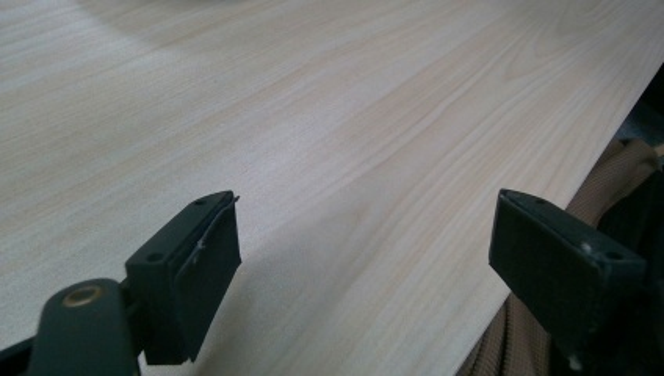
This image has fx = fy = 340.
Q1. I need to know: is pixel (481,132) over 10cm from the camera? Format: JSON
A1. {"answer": true}

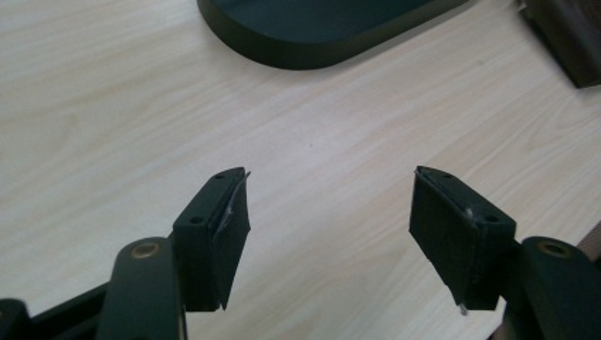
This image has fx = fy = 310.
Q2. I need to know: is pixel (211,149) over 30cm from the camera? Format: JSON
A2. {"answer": false}

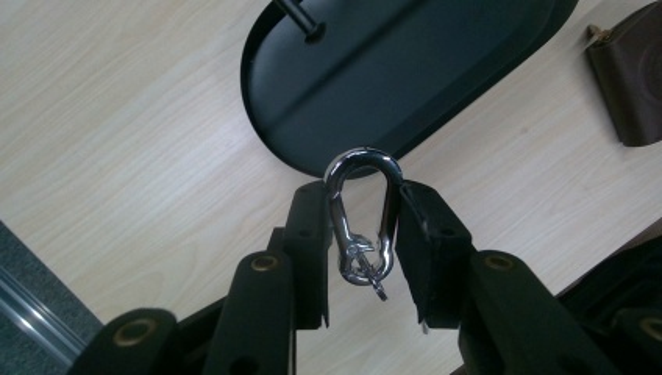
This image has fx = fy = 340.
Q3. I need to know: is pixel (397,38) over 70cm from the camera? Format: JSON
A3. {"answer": false}

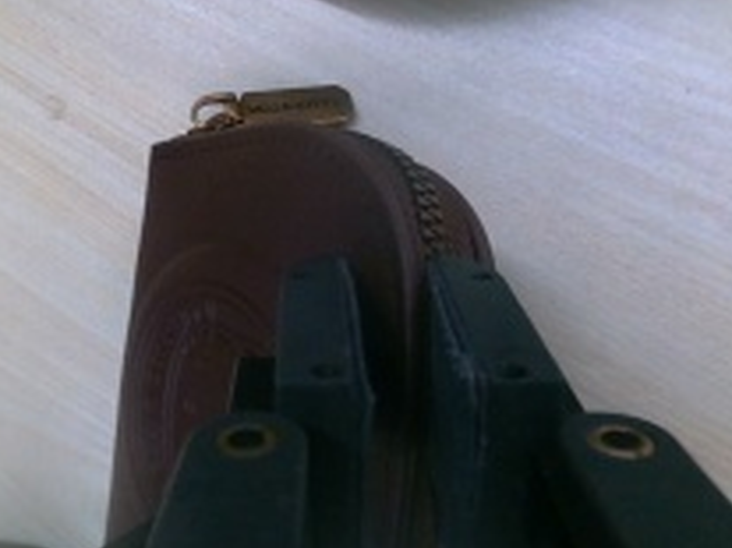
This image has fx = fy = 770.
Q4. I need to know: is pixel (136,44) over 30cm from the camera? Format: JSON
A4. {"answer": false}

